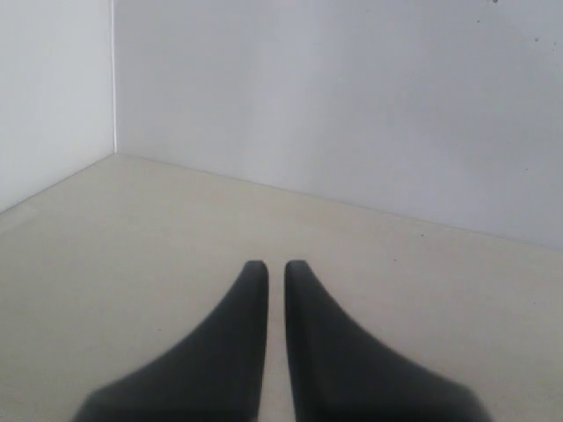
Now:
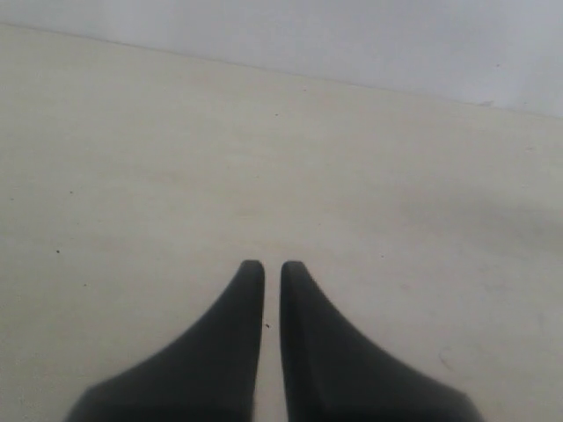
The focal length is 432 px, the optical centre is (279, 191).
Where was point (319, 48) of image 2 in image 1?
[438, 199]
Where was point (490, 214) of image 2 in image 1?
out of view
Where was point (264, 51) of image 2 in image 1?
[383, 196]
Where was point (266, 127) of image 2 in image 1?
[384, 273]
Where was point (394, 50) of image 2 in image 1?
[519, 208]
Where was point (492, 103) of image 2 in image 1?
out of view
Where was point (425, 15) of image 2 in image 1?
[554, 178]
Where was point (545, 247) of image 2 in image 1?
out of view
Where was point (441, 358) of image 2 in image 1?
out of view
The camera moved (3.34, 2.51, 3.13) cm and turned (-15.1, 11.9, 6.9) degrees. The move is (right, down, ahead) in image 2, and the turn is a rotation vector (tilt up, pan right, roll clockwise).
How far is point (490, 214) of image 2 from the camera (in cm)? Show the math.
Match in image 1: out of view, so can't triangulate
Depth by eye ~ 45.6 cm
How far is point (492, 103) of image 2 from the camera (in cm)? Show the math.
Match in image 1: out of view, so can't triangulate
Depth by eye ~ 70.2 cm
